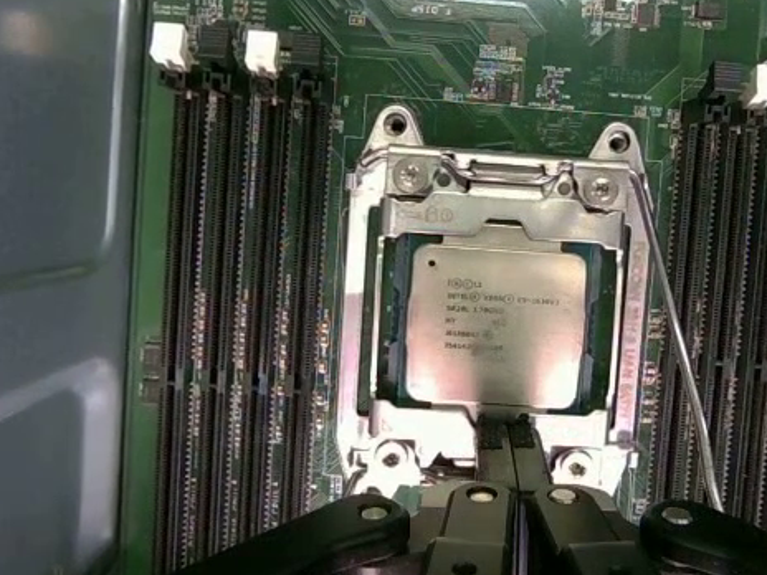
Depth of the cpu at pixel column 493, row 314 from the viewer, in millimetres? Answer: 160
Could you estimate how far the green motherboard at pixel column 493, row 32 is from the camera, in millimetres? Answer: 165
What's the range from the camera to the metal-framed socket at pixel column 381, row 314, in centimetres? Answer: 16.4
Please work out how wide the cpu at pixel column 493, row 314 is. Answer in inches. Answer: 1.7
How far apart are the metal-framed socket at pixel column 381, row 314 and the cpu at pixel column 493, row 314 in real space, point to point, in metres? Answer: 0.028
